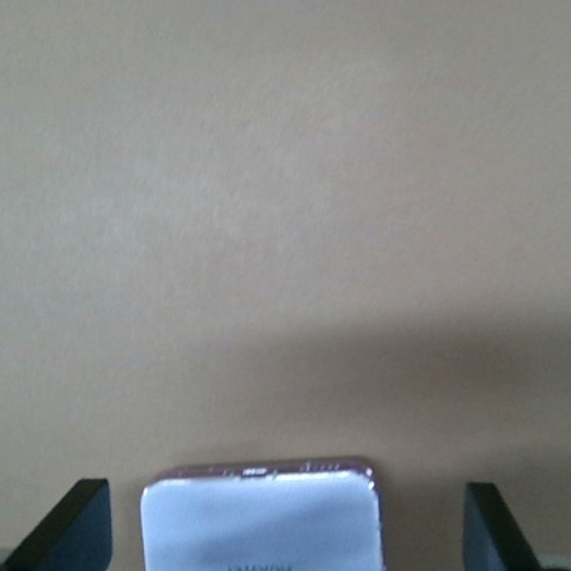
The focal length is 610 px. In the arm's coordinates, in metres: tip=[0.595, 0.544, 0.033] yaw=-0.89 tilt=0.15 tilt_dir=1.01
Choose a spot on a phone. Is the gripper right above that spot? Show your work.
Phone: pixel (263, 553)
Where the gripper would land: (300, 473)
Error right in the image ≈ -0.012 m
Error up in the image ≈ -0.025 m
Image right, in the arm's axes = (cos(yaw), sin(yaw)) = (cos(-0.89), sin(-0.89)) = (0.629, -0.777)
Image up, in the arm's axes = (-sin(yaw), cos(yaw)) = (0.777, 0.629)
Move = error right × image right + error up × image up = -0.012 × (0.629, -0.777) + (-0.025) × (0.777, 0.629) = (-0.027, -0.006) m
Target = tip + move = (0.595, 0.544) + (-0.027, -0.006) = (0.568, 0.538) m
Length of the move = √((-0.027)² + (-0.006)²) = 0.028 m
Lined up (within 0.02 m)? 0.028 ≥ 0.02, so no
